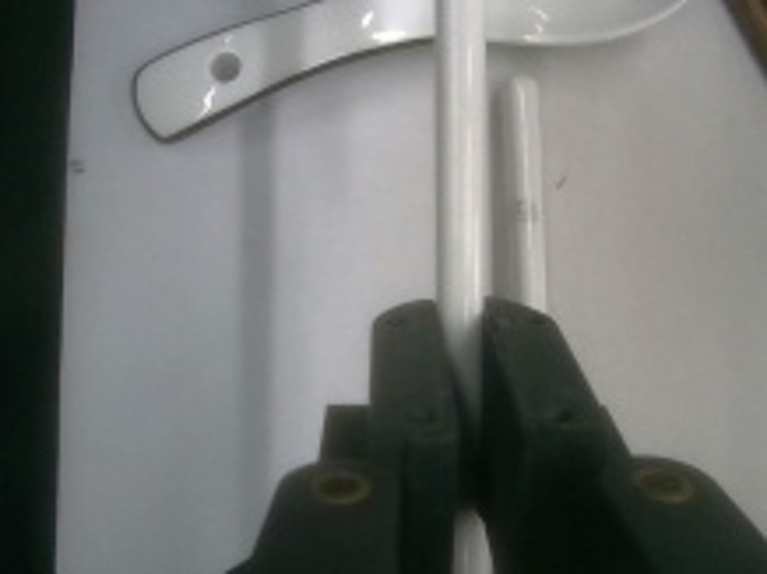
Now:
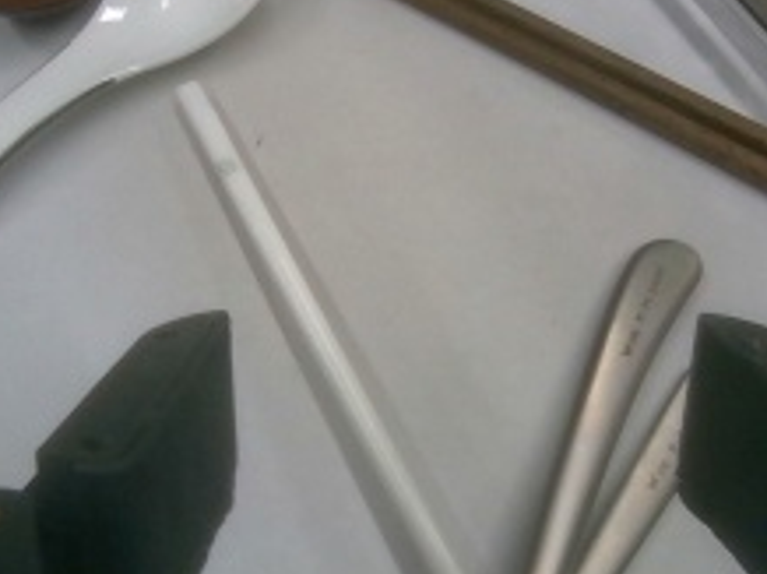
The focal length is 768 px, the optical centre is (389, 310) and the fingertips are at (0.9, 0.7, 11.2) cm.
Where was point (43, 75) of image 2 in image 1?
out of view
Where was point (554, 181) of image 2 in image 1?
out of view
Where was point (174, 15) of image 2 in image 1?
out of view
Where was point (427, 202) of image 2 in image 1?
[694, 345]
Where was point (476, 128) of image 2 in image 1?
out of view
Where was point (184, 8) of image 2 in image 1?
out of view
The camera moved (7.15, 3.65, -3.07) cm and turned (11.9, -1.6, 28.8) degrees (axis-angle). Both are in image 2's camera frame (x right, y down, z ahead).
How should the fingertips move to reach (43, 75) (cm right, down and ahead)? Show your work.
Match in image 1: out of view, so can't triangulate
Estimated depth ≈ 20.2 cm
Right of the camera = (x - centre x) · depth / focal length = (43 - 389) · 20.2 / 768 = -9.1 cm
Down from the camera = (y - centre y) · depth / focal length = (75 - 310) · 20.2 / 768 = -6.2 cm
From the fingertips = (right, down, depth) - fingertips = (-9.1, -6.2, 20.2) - (0.9, 0.7, 11.2) = (-10.0, -6.9, 9.0) cm
Between the fingers? no
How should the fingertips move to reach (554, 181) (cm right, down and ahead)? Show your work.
Match in image 1: out of view, so can't triangulate
Estimated depth ≈ 21.4 cm
Right of the camera = (x - centre x) · depth / focal length = (554 - 389) · 21.4 / 768 = 4.6 cm
Down from the camera = (y - centre y) · depth / focal length = (181 - 310) · 21.4 / 768 = -3.6 cm
From the fingertips = (right, down, depth) - fingertips = (4.6, -3.6, 21.4) - (0.9, 0.7, 11.2) = (3.7, -4.3, 10.2) cm
Between the fingers? no
